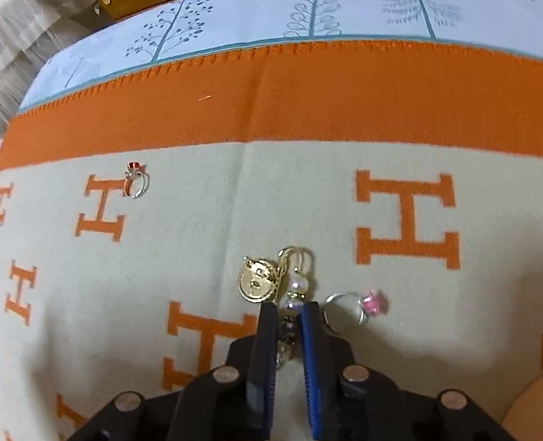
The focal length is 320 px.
[request] i need the depth for the pearl pin seen at (291, 294)
[reply] 0.132 m
[request] Which has more distance from the camera: the round gold medallion seen at (257, 281) or the spot at (228, 413)?
[reply] the round gold medallion seen at (257, 281)
[request] Estimate depth: the red stone seen at (136, 180).
[reply] 0.181 m
[request] Please report the distance between the lens and the pink stone seen at (353, 306).
[reply] 0.124 m
